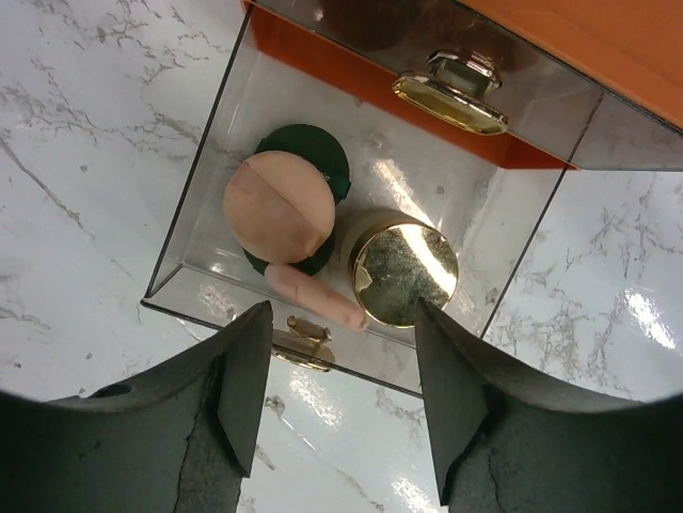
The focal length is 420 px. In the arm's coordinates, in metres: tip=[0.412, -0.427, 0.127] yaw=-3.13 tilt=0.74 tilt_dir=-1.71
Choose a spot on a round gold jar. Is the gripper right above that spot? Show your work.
Round gold jar: pixel (399, 261)
Where the gripper would land: (322, 266)
Offset right in the image ≈ 0.036 m
Offset up in the image ≈ 0.008 m
Image right, in the arm's axes = (cos(yaw), sin(yaw)) = (cos(-3.13), sin(-3.13)) = (-1.000, -0.012)
Image up, in the arm's axes = (-sin(yaw), cos(yaw)) = (0.012, -1.000)
Move = offset right * image right + offset up * image up = 0.036 * (-1.000, -0.012) + 0.008 * (0.012, -1.000) = (-0.036, -0.008) m
Target = tip + move = (0.412, -0.427) + (-0.036, -0.008) = (0.376, -0.435) m
Length of the move = sqrt((-0.036)^2 + (-0.008)^2) = 0.037 m
Lined up (within 0.02 m)? 0.037 >= 0.02, so no
